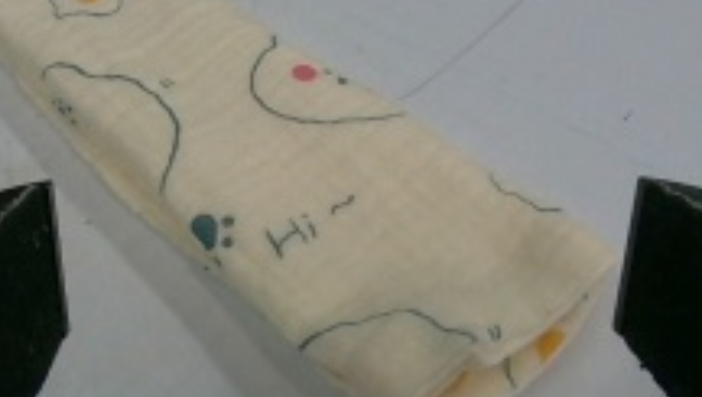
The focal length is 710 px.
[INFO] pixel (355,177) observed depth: 188 mm
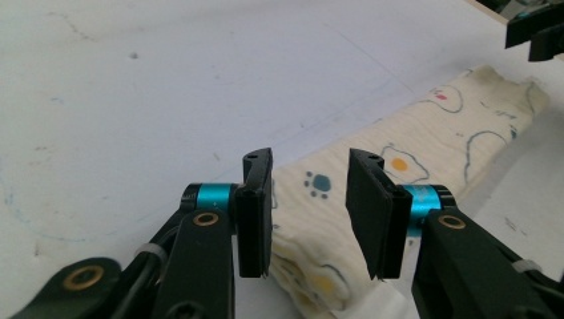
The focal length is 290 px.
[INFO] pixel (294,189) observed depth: 147 mm
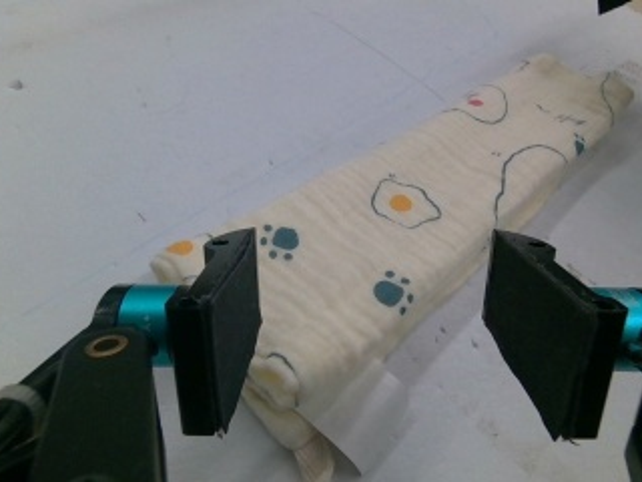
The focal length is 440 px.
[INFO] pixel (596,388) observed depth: 70 mm
